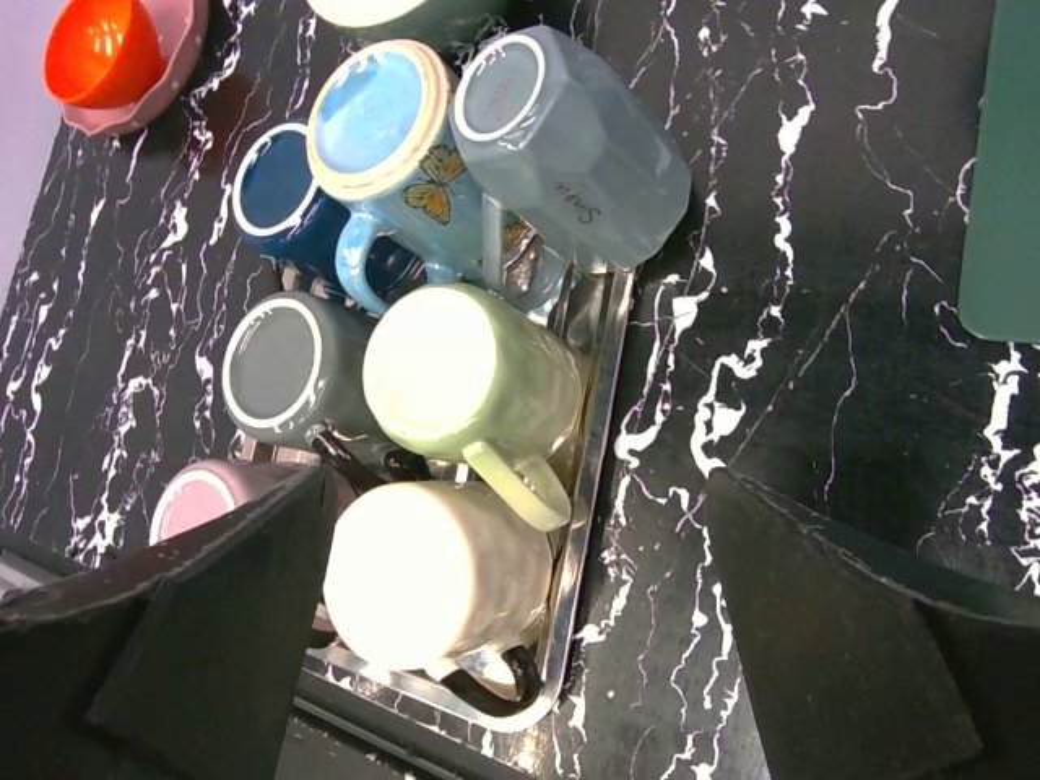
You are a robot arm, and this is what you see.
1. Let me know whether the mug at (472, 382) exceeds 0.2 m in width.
no
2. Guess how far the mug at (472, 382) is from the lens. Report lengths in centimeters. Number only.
27.9
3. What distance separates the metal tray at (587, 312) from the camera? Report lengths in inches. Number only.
14.1
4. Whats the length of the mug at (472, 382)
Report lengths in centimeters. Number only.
11.3
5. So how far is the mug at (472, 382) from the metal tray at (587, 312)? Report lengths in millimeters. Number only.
107
